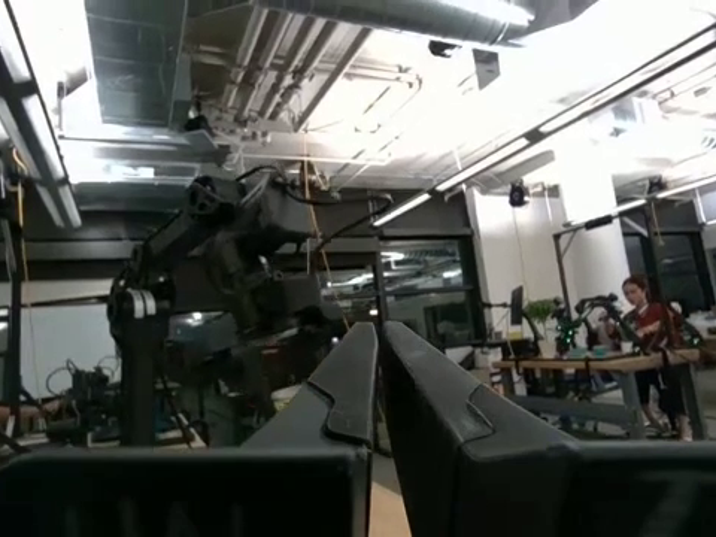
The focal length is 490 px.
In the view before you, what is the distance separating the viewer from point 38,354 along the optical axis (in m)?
4.427

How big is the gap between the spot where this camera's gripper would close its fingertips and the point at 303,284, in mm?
379

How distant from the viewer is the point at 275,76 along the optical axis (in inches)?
136.78

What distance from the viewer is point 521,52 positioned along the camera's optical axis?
3.078 metres

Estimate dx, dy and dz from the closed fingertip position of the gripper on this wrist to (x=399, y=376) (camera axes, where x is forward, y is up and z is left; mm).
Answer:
(-23, -1, -1)

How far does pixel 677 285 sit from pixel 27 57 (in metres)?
5.950

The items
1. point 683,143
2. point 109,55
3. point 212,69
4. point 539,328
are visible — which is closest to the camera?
point 109,55

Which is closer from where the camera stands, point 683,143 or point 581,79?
point 581,79

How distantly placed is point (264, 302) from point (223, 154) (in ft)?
12.366

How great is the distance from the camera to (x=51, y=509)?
35 mm

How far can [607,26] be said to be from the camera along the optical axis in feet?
9.995

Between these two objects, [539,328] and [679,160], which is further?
[679,160]

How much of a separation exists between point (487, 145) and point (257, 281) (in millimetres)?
4589

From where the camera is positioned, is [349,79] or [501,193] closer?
[349,79]

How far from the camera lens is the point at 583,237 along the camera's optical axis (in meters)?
5.147

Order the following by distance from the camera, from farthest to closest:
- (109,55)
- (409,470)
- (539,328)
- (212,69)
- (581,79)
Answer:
(539,328), (581,79), (212,69), (109,55), (409,470)

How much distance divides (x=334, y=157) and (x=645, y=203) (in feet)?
10.887

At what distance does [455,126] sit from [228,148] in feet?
6.544

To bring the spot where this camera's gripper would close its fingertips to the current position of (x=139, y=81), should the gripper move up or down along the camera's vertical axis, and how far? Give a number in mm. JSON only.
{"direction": "up", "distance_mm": 1123}

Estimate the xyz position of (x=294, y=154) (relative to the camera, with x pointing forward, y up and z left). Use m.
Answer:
(4.498, 1.060, 0.594)

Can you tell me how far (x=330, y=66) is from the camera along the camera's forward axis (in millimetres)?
3479

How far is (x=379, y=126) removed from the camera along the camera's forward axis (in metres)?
4.296

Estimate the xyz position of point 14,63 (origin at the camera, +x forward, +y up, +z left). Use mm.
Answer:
(2266, 994, 1667)

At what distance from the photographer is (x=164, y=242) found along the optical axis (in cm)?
61.0

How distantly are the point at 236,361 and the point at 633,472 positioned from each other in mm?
437

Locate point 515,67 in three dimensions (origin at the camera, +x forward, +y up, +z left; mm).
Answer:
(3441, 1411, -1102)

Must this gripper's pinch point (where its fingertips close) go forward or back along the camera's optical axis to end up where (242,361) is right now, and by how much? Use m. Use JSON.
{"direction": "forward", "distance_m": 0.338}
